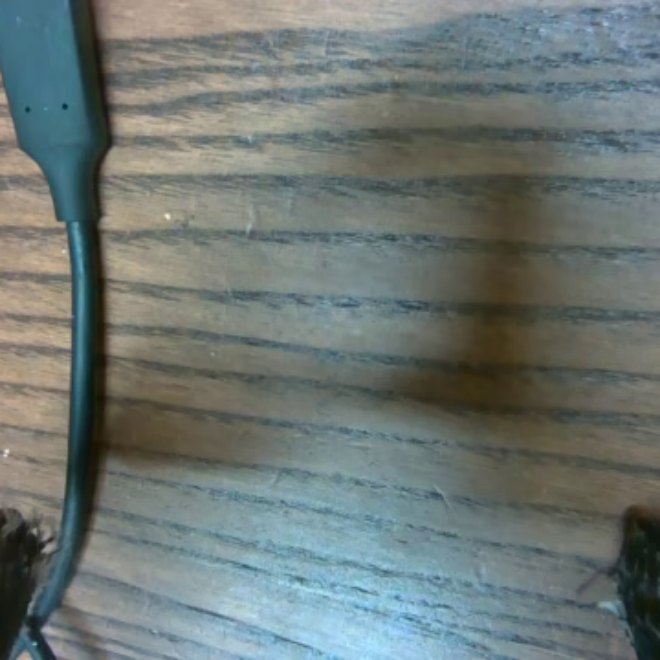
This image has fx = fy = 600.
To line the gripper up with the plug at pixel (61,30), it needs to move 4 cm to the left.
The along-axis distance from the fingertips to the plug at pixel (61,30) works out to 3 cm.
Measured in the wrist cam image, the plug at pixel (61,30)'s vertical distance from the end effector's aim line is 7 cm up.
